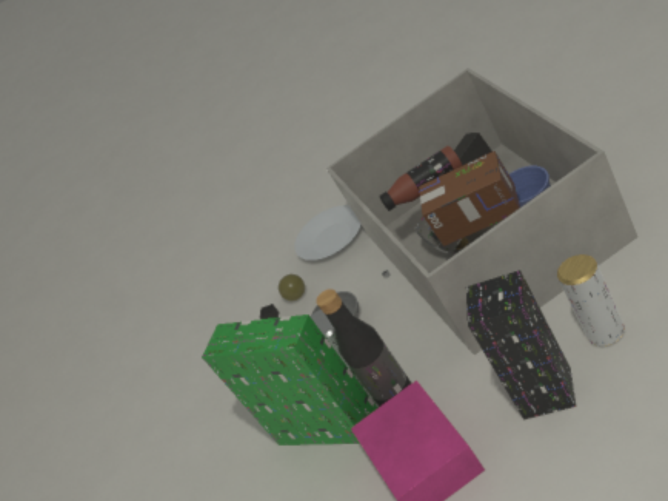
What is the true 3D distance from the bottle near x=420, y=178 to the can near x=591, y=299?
Estimated: 1.3 feet.
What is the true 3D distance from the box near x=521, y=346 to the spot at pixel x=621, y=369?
Estimated: 0.6 feet.
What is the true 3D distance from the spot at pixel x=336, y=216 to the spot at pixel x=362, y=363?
Estimated: 1.8 feet.
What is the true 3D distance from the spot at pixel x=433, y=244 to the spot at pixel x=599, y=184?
Estimated: 1.0 feet.
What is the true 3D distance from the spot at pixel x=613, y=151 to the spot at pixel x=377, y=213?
Estimated: 1.4 feet.
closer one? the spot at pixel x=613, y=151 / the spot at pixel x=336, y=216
The spot at pixel x=613, y=151 is closer.
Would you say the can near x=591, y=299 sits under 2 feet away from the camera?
Nope.
